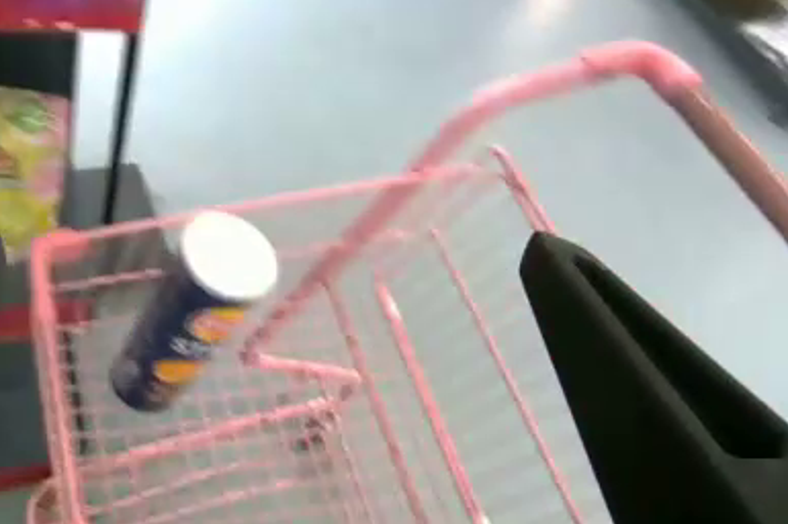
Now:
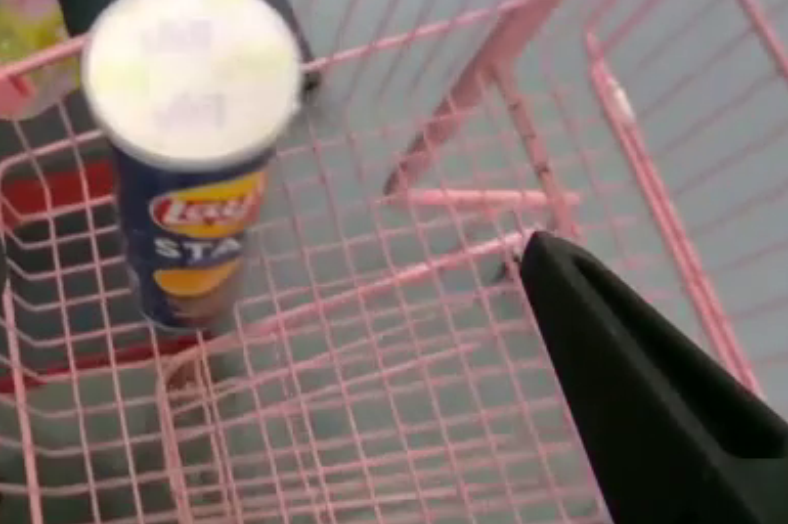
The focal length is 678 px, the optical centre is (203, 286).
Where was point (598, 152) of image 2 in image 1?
[370, 348]
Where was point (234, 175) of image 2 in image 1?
[238, 307]
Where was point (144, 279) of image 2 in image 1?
[146, 369]
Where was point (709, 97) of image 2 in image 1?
[437, 319]
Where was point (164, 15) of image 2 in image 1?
[217, 232]
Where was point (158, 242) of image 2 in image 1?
[175, 340]
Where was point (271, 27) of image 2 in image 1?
[262, 245]
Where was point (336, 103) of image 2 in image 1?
hidden
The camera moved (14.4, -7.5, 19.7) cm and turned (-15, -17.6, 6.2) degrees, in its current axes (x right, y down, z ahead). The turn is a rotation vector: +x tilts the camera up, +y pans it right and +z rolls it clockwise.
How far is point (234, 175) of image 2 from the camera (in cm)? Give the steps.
Match in image 1: (238, 307)
Lens distortion: small
With the camera's turn undone = (238, 307) rotated by (15, 17.6, -6.2) degrees = (454, 104)
Shift in x = 454 − 234 = 220 px
Pixels from centre = 454 − 203 = 251 px
Depth = (focal length × move right − pixels from centre × move ahead) ÷ shift = (678 × 14.4 − 251 × 19.7) ÷ 220 = (9763.2 − 4944.7) ÷ 220 = 4818.5 ÷ 220 = 21.9 cm
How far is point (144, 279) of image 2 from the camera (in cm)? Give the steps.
Match in image 1: (146, 369)
Lens distortion: small
With the camera's turn undone = (146, 369) rotated by (15, 17.6, -6.2) degrees = (358, 183)
Shift in x = 358 − 144 = 214 px
Pixels from centre = 358 − 203 = 155 px
Depth = (focal length × move right − pixels from centre × move ahead) ÷ shift = (678 × 14.4 − 155 × 19.7) ÷ 214 = (9763.2 − 3053.5) ÷ 214 = 6709.7 ÷ 214 = 31.4 cm
